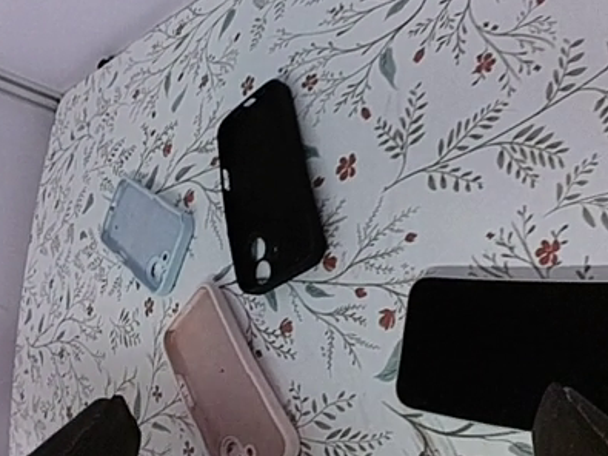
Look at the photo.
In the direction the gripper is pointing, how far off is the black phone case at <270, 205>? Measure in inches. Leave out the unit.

9.9

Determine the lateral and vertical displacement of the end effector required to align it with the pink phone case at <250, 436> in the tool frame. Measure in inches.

left by 2.0 / down by 8.4

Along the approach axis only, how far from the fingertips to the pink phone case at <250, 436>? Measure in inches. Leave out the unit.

5.7

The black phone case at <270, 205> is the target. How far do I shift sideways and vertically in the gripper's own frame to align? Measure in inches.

left by 1.5 / down by 3.7

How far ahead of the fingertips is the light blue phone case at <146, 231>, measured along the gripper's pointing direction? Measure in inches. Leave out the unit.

13.0

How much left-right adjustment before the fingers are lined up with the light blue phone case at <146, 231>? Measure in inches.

left by 6.5

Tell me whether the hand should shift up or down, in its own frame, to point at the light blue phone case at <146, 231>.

down

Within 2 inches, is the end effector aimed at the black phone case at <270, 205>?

no

